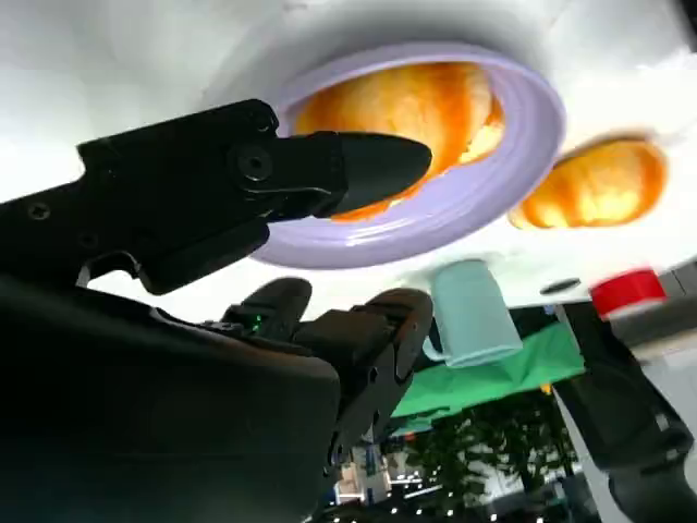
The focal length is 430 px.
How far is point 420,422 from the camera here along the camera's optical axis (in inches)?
54.56

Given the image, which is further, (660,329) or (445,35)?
(660,329)

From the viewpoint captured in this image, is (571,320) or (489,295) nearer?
(489,295)

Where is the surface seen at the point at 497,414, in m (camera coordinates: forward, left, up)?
(3.620, -1.263, -1.270)

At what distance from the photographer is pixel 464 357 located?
0.415m

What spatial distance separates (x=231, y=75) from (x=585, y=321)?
1273mm

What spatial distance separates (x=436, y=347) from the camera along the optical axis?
0.434m

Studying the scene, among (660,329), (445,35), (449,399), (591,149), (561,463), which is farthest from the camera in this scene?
(561,463)

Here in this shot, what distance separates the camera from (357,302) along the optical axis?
19.11 inches

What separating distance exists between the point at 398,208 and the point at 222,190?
22.6 centimetres

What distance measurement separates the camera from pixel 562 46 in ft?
0.655

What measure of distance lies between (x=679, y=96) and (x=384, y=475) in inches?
183.92

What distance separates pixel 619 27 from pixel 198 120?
211mm

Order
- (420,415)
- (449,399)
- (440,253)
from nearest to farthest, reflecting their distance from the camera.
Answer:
(440,253) < (449,399) < (420,415)

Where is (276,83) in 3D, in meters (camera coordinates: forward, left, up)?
(0.186, 0.032, 0.080)

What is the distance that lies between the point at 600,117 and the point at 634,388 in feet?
3.757

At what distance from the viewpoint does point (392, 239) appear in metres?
0.319

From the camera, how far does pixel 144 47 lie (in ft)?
0.520

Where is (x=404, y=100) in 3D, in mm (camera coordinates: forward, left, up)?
(168, -22, 65)

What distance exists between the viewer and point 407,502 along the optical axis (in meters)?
4.199

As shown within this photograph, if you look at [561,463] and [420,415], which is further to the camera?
[561,463]

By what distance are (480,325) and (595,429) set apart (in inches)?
37.41

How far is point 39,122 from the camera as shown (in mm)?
179
